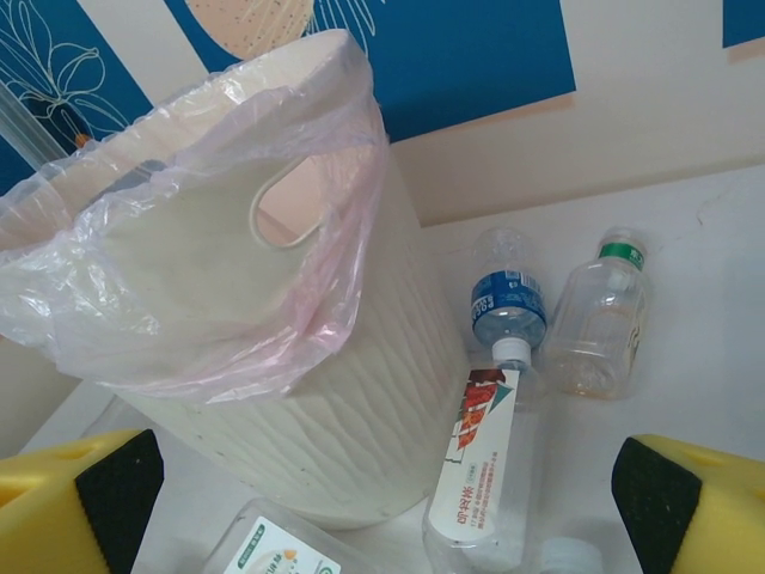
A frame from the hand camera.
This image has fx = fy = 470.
Looking at this photo, what's the depth of the blue-labelled bottle located at column 508, row 300 in inches?
The camera is separated from the blue-labelled bottle located at column 508, row 300 by 15.6 inches.

I'd like the distance from the camera to the bin located at column 275, row 407. Measure in inches.
The camera is separated from the bin located at column 275, row 407 by 9.9 inches.

is the gripper right of the bin located at column 275, row 407
(Y/N)
Y

How should I move, left or right, to get my gripper in line with the blue-labelled bottle located at column 508, row 300?
With respect to the fingers, the blue-labelled bottle located at column 508, row 300 is located on the right.

